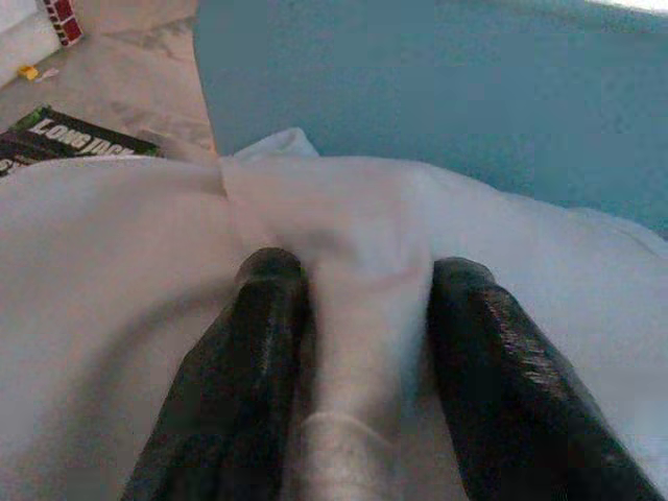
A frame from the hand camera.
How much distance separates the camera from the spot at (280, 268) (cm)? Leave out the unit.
7.8

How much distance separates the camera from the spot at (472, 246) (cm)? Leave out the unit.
10.6

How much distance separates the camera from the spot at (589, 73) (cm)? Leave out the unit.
15.4

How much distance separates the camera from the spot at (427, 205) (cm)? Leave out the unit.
10.4

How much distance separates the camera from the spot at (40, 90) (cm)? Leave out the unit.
94.9

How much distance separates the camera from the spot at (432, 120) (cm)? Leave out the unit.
17.2

